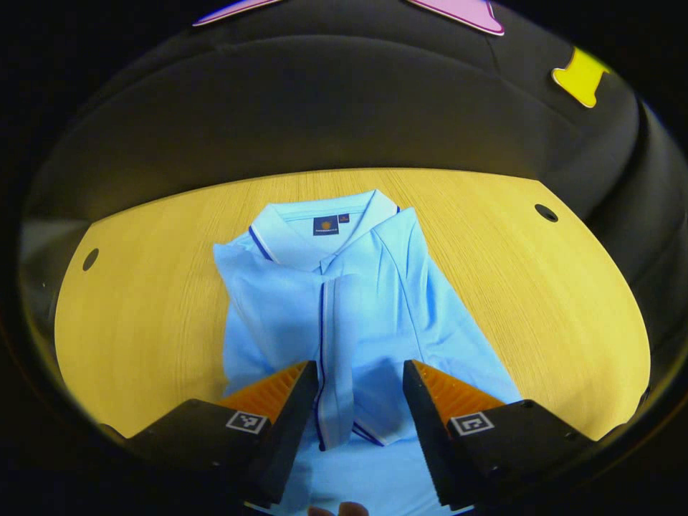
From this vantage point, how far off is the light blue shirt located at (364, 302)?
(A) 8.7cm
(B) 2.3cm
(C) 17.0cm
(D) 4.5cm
C
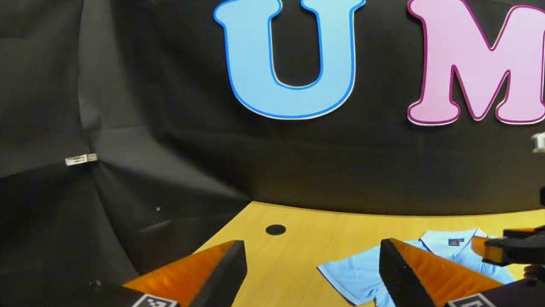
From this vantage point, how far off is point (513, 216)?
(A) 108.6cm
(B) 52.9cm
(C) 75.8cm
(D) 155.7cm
B
